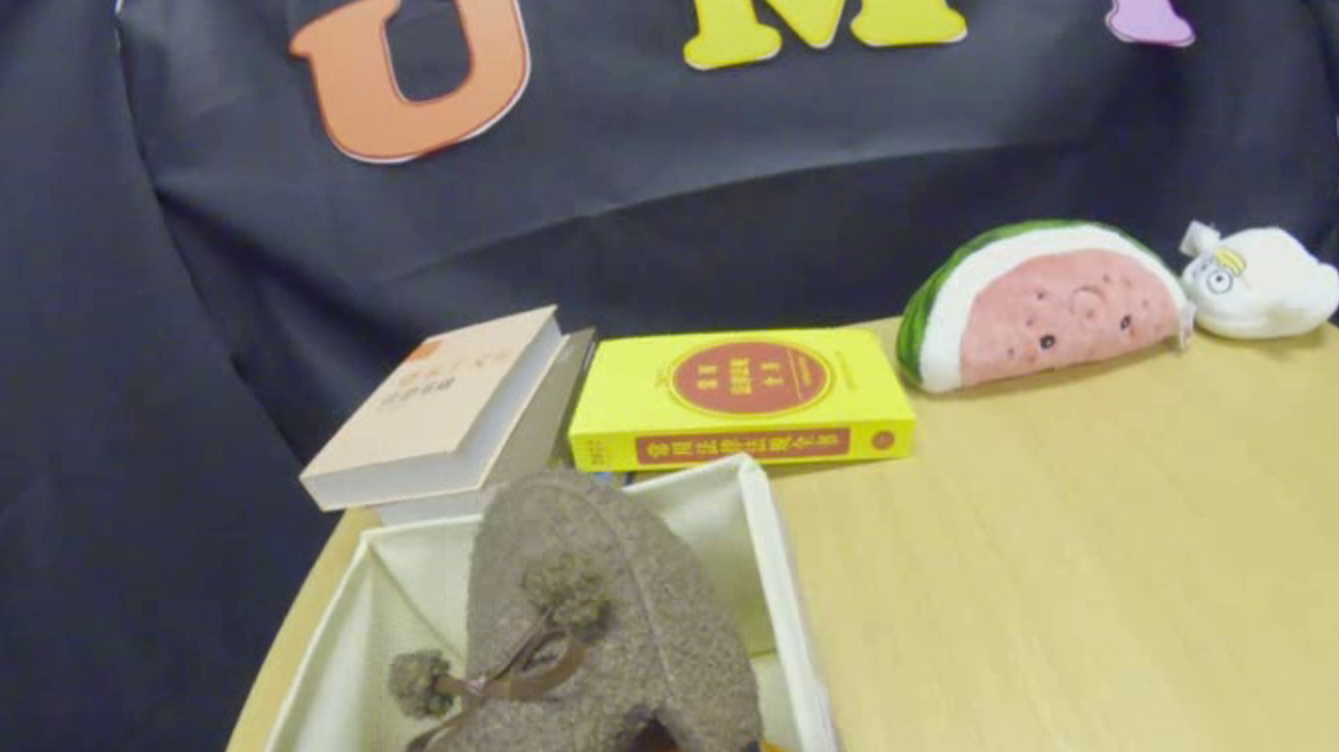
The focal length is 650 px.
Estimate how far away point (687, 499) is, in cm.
25.0
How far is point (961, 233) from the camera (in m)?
0.762
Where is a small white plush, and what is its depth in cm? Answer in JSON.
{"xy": [1259, 281], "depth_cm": 49.4}
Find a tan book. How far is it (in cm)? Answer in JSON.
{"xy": [443, 407], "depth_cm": 47.4}
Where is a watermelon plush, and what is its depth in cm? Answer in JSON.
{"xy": [1047, 307], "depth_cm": 50.3}
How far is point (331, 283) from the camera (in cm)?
71.8
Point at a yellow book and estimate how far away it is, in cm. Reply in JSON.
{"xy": [741, 395], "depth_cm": 50.8}
